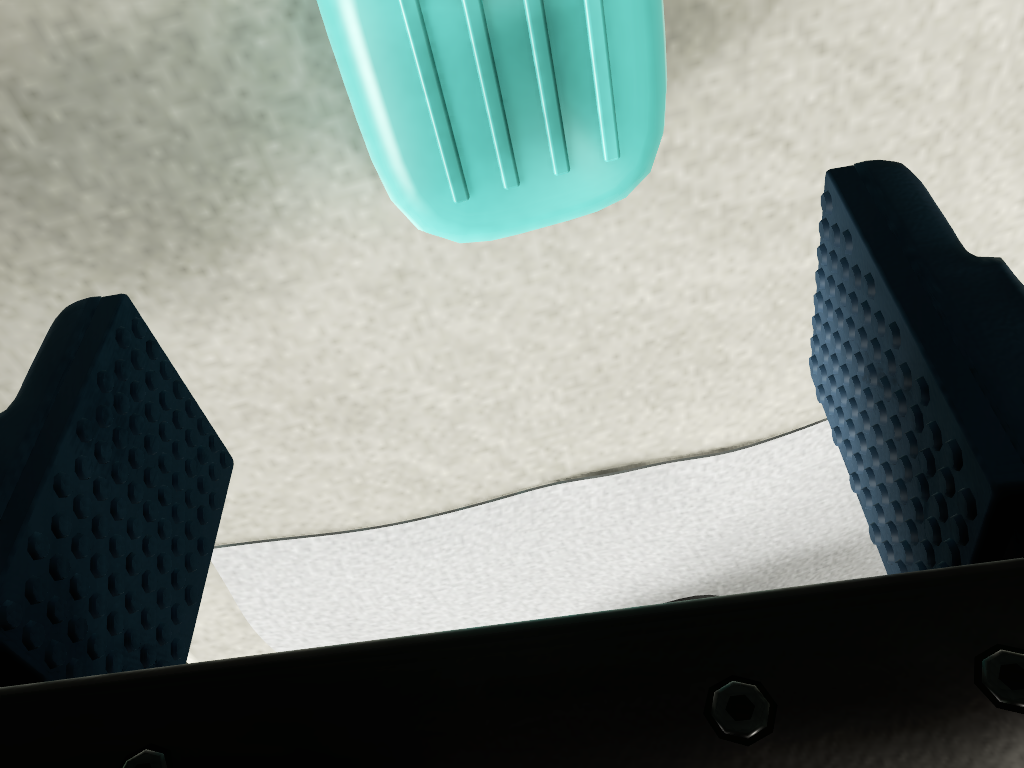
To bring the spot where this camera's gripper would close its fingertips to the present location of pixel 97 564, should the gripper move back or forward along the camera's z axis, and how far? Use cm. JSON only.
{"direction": "back", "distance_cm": 2.6}

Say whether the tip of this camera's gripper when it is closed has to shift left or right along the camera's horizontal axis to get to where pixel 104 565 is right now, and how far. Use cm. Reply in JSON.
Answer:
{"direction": "left", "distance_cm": 4.6}

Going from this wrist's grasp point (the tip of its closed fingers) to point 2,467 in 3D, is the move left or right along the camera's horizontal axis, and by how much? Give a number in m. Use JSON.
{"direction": "left", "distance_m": 0.054}

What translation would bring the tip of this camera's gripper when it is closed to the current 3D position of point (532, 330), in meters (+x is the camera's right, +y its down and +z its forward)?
(0.010, -0.010, 0.164)

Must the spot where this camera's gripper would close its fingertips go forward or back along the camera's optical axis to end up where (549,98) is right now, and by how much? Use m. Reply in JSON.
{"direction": "forward", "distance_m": 0.059}

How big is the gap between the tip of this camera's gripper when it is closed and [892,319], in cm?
5.7

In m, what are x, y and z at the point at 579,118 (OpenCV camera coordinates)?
(0.015, -0.059, 0.196)

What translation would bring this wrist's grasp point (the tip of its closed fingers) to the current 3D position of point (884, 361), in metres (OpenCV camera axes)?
(0.045, 0.005, -0.033)

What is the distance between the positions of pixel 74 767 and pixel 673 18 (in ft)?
0.720

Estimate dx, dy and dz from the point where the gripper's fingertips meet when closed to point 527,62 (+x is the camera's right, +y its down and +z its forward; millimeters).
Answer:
(7, -60, 54)

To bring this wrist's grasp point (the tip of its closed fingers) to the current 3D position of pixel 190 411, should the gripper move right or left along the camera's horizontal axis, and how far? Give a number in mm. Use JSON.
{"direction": "left", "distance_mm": 46}

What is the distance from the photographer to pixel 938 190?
0.946 ft

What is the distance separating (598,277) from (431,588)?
0.553 ft

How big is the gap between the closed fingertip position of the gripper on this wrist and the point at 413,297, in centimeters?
14.9

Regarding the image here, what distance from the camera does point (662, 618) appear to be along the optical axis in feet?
0.216

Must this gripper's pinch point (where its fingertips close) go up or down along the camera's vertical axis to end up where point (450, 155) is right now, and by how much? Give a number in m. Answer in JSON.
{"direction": "up", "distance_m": 0.043}

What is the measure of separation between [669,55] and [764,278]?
9.2 centimetres

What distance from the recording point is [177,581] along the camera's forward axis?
0.404 ft

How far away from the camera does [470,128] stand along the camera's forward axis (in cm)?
19.3

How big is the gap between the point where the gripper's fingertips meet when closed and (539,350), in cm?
17.1
